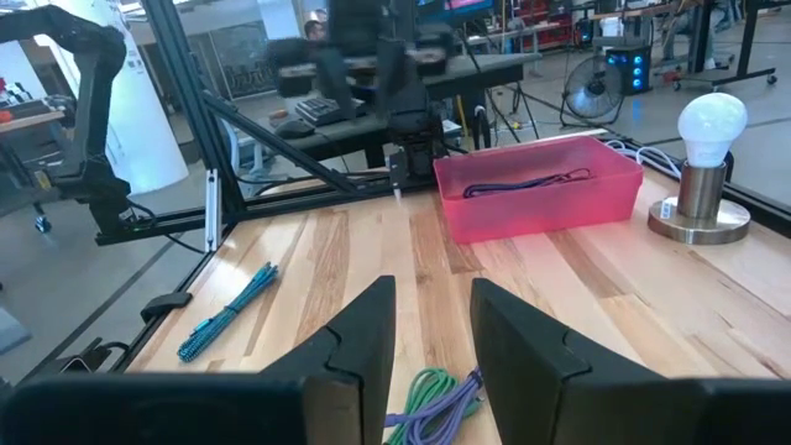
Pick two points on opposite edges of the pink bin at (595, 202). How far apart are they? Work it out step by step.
Actual span ≈ 24.0 cm
Opposite edges: (442, 202), (641, 171)
Span in the image = √((641 − 442)² + (202 − 171)²) = 201 px
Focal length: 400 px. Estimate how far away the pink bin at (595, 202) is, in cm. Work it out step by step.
Distance from the camera = focal length × actual span ÷ span in the image = 400 × 24.0 ÷ 201 = 47.8 cm
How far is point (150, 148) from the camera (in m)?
3.428
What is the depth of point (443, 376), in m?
0.331
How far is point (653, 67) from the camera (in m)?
3.904
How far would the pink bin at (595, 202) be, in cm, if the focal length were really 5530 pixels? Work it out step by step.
Distance from the camera = focal length × actual span ÷ span in the image = 5530 × 24.0 ÷ 201 = 660.3 cm
